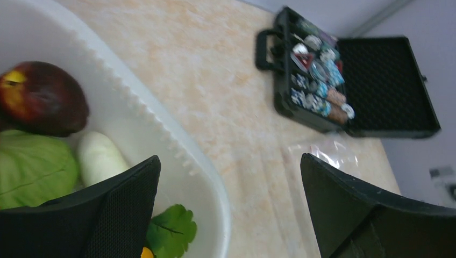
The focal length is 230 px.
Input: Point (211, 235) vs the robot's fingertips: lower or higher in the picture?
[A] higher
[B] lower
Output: B
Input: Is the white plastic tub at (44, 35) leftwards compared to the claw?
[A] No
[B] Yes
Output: B
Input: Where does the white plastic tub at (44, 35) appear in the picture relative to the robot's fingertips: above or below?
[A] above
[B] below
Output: A
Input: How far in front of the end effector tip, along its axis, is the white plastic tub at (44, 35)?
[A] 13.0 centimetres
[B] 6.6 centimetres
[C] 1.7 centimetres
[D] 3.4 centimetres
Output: A
